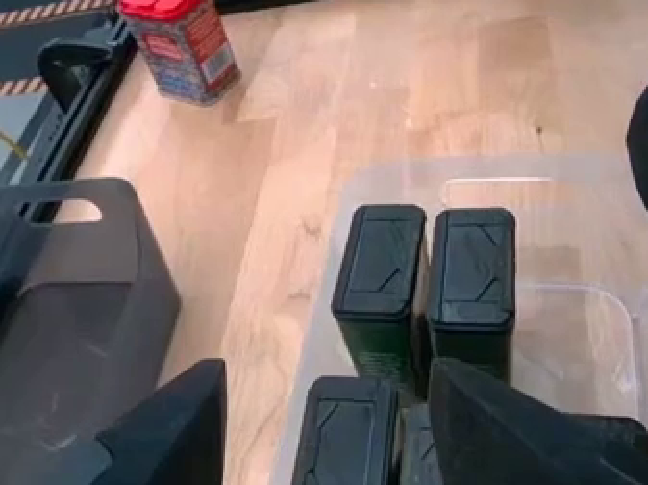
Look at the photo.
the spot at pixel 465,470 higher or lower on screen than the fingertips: lower
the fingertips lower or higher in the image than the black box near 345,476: higher
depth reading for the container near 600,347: 292 millimetres
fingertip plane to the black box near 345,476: 71 millimetres
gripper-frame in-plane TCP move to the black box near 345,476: right by 15 millimetres, down by 70 millimetres
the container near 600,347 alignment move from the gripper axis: right by 147 millimetres, down by 71 millimetres
